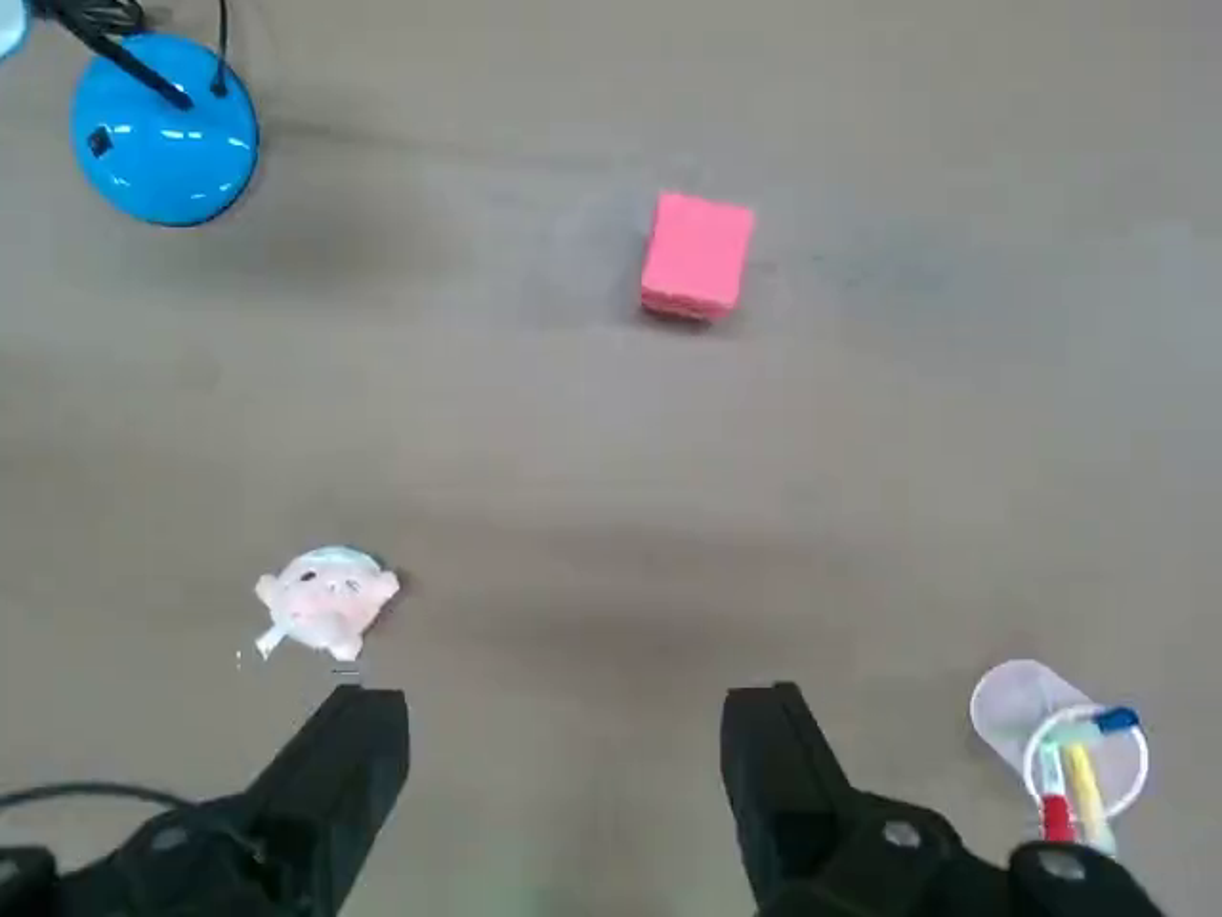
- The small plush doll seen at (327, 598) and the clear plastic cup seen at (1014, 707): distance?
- Roughly 22.2 inches
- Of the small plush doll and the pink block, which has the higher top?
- The pink block
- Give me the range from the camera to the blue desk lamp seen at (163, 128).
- Roughly 22.1 inches
